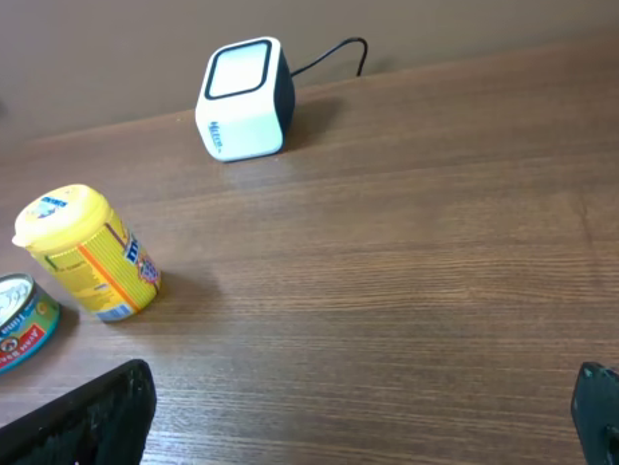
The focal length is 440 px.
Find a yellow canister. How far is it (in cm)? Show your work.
Position in the image: (75, 236)
Opposite edges: (37, 200), (149, 302)
Size in pixels = sqrt((149 - 37)^2 + (302 - 200)^2) = 151 px
Physical size ≈ 10.1 cm
Depth = focal length * physical size / size in pixels = 440 * 10.1 / 151 = 29.4 cm
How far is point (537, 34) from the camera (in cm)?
53.0
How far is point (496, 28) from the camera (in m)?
0.532
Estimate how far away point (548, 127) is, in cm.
38.1
